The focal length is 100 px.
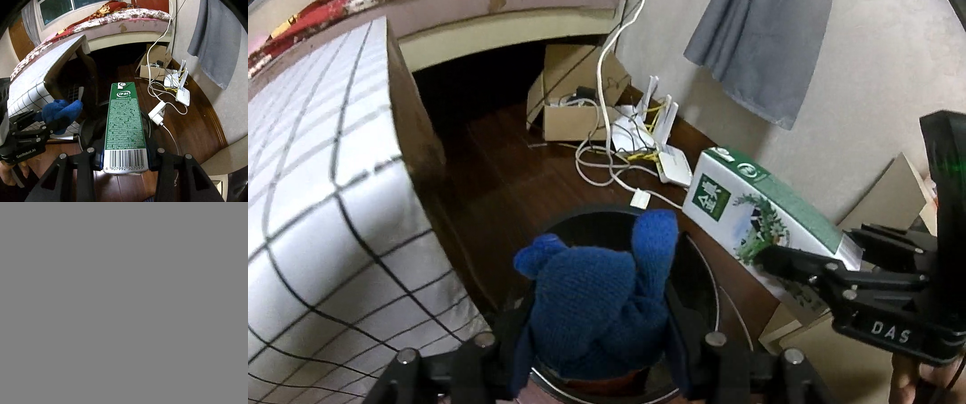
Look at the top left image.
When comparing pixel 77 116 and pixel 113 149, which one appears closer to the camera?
pixel 113 149

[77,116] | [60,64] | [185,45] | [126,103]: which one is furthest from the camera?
[185,45]

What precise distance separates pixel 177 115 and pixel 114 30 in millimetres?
732

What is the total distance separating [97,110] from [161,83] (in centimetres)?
55.7

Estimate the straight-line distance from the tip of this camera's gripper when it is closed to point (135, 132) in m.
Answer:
0.042

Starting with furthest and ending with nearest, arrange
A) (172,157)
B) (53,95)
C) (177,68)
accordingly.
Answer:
(177,68), (53,95), (172,157)

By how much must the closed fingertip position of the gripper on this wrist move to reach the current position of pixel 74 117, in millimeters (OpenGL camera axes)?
(-85, 19, -15)

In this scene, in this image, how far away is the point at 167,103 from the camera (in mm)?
589

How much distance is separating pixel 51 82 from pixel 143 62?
798 millimetres

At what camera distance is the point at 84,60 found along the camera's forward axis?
0.580m

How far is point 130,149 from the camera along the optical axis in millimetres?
78

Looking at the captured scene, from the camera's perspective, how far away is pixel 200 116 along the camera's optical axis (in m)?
0.502

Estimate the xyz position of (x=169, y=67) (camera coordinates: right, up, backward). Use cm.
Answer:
(43.4, 38.1, -78.9)

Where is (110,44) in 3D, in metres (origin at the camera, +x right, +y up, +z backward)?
(-0.115, 0.489, -0.618)

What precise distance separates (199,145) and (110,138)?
0.587 metres

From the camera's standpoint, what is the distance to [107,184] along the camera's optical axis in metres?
0.359

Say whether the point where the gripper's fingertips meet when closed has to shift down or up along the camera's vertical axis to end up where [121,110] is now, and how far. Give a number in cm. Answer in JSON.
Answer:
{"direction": "up", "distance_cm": 3.2}

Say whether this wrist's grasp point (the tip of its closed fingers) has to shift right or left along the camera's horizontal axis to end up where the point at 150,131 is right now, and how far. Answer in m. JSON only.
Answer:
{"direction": "right", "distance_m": 0.073}

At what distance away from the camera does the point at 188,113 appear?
1.741 ft

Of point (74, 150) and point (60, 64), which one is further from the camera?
point (74, 150)

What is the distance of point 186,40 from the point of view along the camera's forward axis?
0.492 m

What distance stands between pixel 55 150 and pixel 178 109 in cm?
87.3

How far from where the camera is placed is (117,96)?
126 mm

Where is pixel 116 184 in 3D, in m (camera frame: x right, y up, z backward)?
(-0.045, -0.385, -0.361)

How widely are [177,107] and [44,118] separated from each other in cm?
66.1

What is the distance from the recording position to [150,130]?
0.260 metres

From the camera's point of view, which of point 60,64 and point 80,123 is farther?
point 80,123
